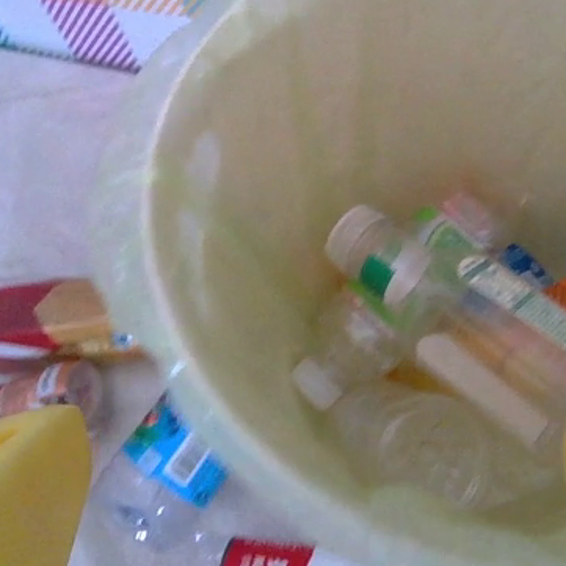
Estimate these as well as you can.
Would the NumPy slice img[:, img.shape[1] // 2:] include the part of the bin @ x=529, y=60?
[A] no [B] yes
B
Would a small pan to the left move the bin @ x=529, y=60 closer to the edge of the picture?
[A] no [B] yes
B
